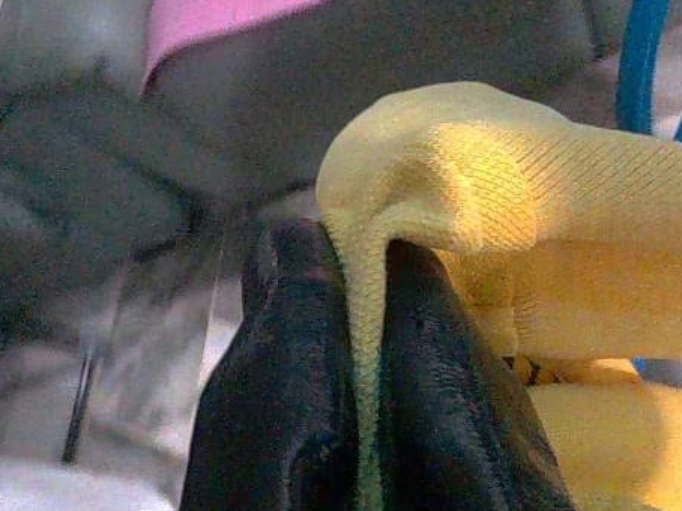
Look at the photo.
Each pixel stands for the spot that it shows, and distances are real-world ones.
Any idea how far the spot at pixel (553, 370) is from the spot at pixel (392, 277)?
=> 57mm
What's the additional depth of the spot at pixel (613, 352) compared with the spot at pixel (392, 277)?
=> 41mm
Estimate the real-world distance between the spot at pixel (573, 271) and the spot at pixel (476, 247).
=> 35mm
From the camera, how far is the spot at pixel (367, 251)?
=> 72mm
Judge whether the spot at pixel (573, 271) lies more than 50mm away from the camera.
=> yes
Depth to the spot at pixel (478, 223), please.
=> 73mm
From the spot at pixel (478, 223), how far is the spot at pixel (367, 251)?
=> 14mm
